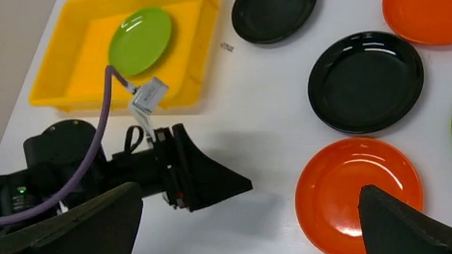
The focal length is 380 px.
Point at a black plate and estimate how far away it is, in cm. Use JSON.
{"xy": [365, 82], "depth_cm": 51.2}
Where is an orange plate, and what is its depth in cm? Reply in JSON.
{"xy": [349, 165], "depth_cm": 48.3}
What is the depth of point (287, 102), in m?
0.56
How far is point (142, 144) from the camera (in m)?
0.58
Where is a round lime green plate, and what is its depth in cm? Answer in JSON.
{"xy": [141, 39], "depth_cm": 72.5}
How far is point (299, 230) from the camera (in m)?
0.48
